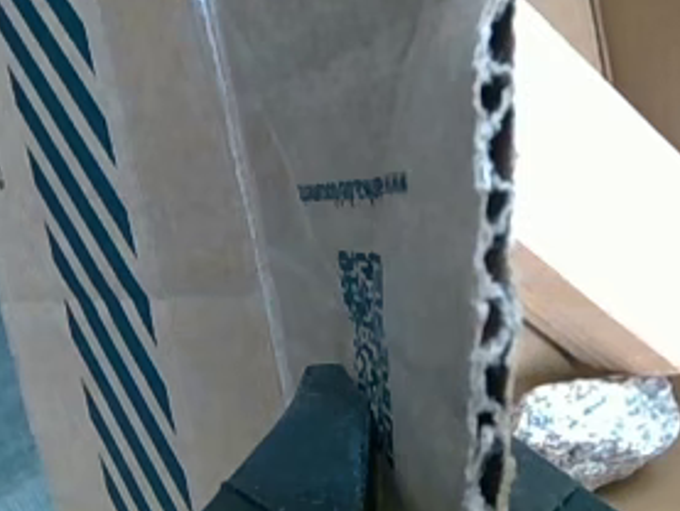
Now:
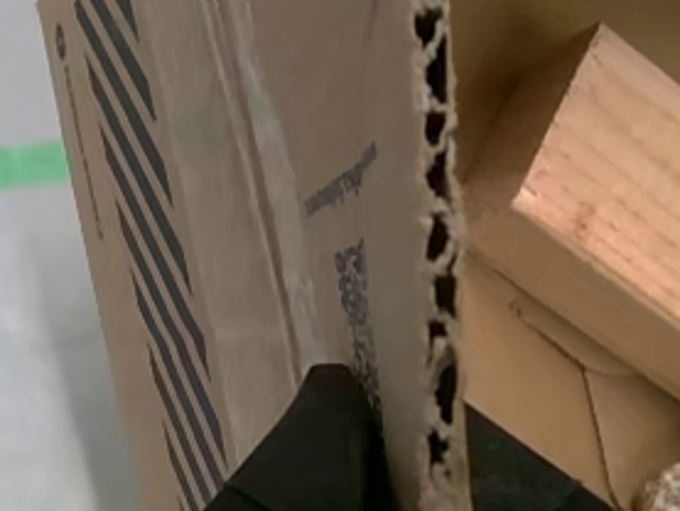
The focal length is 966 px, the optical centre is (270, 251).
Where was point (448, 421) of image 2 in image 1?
on the gripper
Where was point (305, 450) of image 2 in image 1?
on the gripper
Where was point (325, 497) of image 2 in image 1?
on the gripper
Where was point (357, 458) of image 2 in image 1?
on the gripper
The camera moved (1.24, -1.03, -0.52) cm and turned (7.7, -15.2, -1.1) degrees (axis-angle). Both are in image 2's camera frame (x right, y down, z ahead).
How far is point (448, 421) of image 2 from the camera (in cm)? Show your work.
In image 1: it moves with the camera, so can't triangulate
Estimated depth ≈ 7.2 cm
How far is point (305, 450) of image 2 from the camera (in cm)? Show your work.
In image 1: it moves with the camera, so can't triangulate
Estimated depth ≈ 8.0 cm
